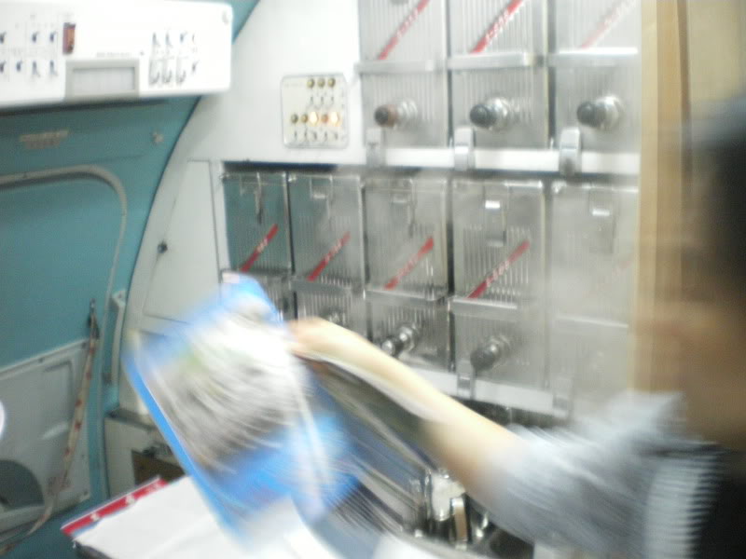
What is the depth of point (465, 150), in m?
1.385
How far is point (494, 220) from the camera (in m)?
1.388
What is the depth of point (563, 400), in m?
1.404
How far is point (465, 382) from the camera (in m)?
1.505
